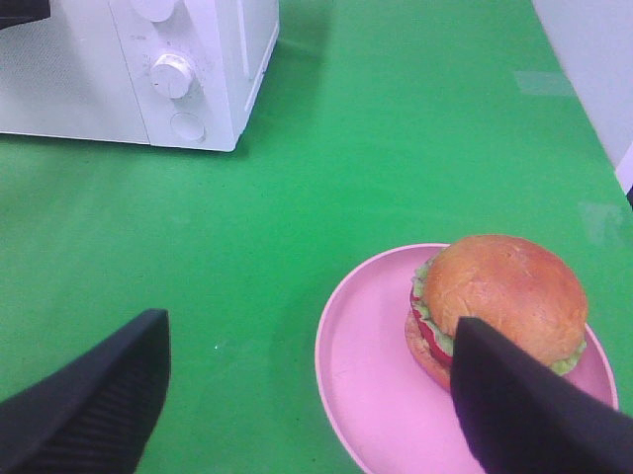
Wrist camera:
In this image, the depth of the burger near (495, 306) is roughly 12.9 in.
Out of the spot at (404, 46) and the pink plate near (365, 385), the one further from the camera is the spot at (404, 46).
Seen from the camera, the spot at (337, 434) lies at a depth of 13.4 in.
The distance from the camera to the spot at (310, 413) is 14.5 in.
For the spot at (603, 349) versus the spot at (176, 445), closer to the camera is the spot at (176, 445).
The vector from the pink plate near (365, 385) to the burger near (495, 306) has a length of 4.7 in.
Relative to the camera, the spot at (311, 289) sits at a depth of 17.3 in.
